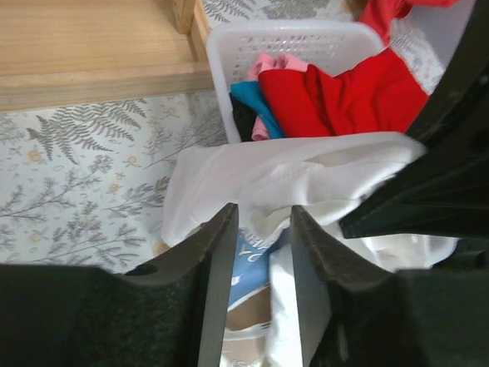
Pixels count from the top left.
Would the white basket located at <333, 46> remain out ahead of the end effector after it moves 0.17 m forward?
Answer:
Yep.
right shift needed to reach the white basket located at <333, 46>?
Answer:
Yep.
